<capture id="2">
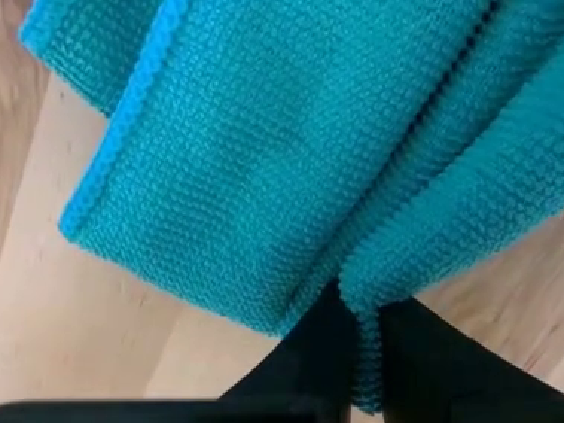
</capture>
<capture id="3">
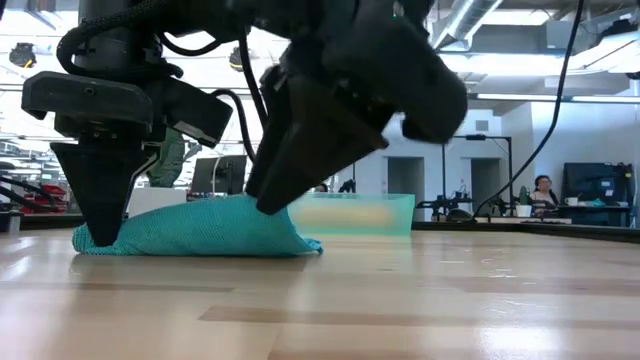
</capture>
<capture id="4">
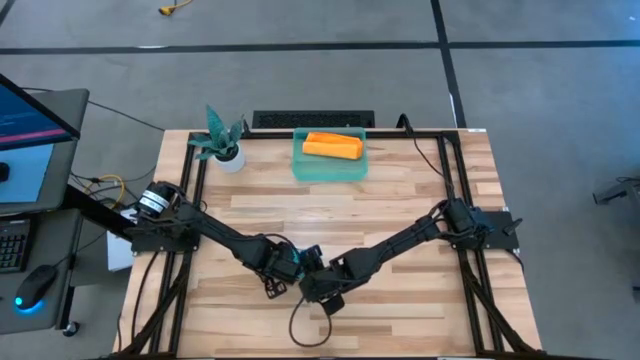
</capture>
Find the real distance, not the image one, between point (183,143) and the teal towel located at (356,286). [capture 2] 0.041 m
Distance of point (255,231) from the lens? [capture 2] 0.091 m
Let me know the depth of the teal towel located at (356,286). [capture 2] 0.090 m
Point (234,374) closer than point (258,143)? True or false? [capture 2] false
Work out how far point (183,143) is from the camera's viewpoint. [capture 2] 0.085 m
